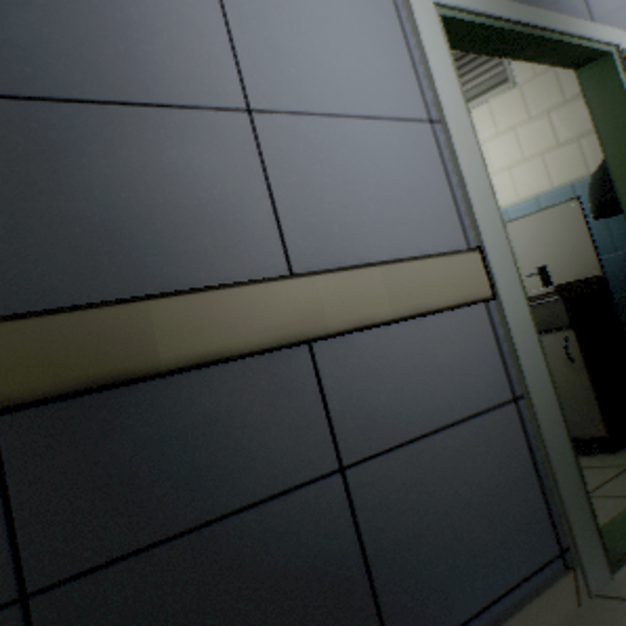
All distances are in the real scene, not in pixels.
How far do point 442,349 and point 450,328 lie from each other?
0.29 ft

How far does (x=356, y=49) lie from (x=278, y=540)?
1522 mm

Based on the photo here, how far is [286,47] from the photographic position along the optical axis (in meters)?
1.95

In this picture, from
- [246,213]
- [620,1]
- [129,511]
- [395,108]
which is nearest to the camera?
[129,511]

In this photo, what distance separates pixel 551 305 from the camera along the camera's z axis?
408 centimetres

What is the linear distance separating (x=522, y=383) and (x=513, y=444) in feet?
0.68

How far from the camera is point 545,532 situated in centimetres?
225

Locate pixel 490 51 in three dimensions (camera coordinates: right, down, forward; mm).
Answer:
(794, -1203, 3067)

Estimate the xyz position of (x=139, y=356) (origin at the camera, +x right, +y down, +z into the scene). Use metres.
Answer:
(-0.37, 0.08, 1.38)

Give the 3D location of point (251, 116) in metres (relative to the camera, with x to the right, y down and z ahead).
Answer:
(-0.18, -0.55, 1.80)

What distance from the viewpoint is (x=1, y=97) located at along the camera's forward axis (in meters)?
1.34

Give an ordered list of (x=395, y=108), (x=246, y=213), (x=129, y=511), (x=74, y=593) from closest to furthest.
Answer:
(x=74, y=593)
(x=129, y=511)
(x=246, y=213)
(x=395, y=108)

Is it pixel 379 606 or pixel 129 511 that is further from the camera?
pixel 379 606

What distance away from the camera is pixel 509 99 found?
467cm

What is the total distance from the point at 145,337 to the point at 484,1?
7.10 ft

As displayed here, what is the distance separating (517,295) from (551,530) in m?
0.76

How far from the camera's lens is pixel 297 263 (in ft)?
5.91

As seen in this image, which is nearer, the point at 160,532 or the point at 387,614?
the point at 160,532

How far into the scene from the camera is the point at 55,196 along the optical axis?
4.52 feet

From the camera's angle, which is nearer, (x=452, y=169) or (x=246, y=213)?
(x=246, y=213)

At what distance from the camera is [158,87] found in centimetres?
161

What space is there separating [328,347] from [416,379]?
1.12 ft

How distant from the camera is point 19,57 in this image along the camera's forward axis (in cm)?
138
